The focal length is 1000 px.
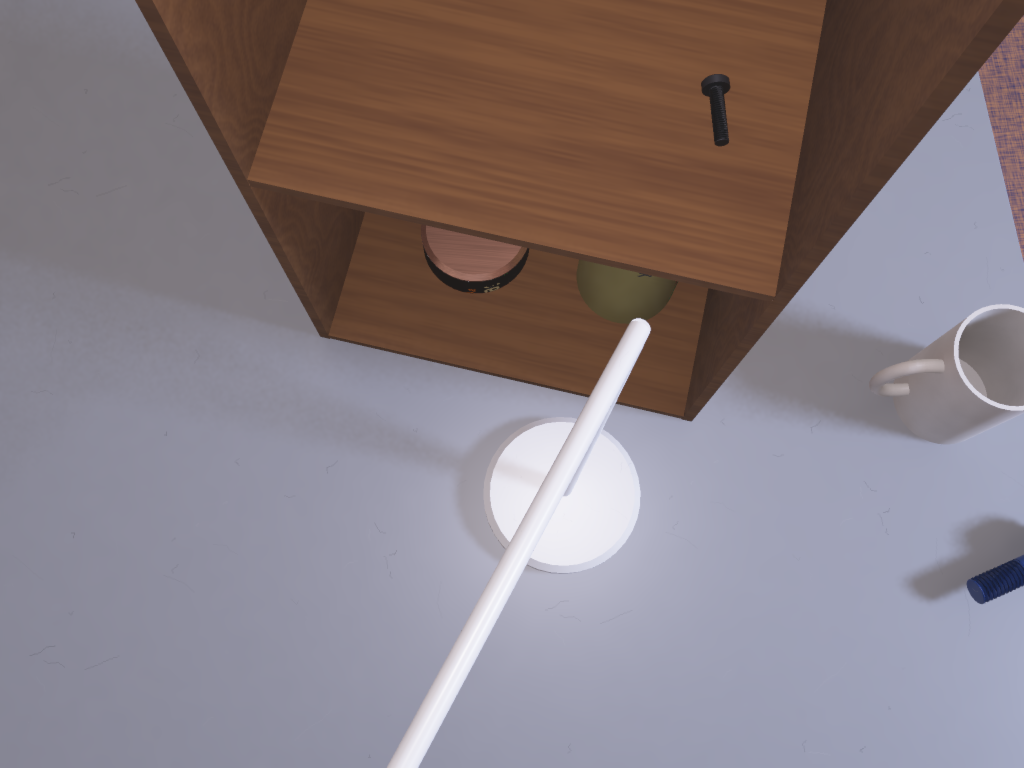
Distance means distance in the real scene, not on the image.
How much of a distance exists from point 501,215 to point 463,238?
0.808ft

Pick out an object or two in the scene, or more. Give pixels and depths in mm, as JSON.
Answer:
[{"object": "bolt", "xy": [717, 104], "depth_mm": 532}]

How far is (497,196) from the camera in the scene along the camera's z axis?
20.80 inches

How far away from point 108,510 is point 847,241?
0.619 metres

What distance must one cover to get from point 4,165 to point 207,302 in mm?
213

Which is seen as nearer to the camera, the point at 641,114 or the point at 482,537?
the point at 641,114

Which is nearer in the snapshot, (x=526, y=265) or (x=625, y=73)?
(x=625, y=73)

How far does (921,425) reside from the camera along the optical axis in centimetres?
75.8

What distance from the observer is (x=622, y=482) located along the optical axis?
0.745 meters

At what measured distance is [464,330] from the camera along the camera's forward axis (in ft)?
2.578

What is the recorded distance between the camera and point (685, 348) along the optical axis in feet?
2.573

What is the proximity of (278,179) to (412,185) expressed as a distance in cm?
7.1

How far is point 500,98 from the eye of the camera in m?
0.544

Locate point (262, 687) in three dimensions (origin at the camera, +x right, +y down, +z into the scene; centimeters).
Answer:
(-18.0, 21.8, 72.0)

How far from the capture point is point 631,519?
73.9cm

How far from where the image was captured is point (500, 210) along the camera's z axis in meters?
0.526

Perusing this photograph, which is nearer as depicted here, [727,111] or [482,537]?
[727,111]

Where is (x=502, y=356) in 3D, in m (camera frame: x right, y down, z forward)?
(-0.007, -0.021, 0.780)
